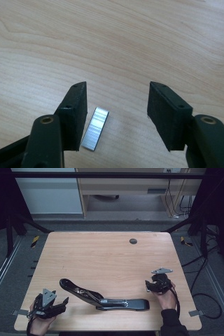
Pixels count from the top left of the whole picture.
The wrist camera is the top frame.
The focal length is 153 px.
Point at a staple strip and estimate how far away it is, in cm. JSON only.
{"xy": [95, 127], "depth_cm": 13.0}
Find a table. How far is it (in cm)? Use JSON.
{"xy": [168, 42], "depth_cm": 18.4}
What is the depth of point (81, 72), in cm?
16.2
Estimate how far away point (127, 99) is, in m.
0.152
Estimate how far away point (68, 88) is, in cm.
15.4
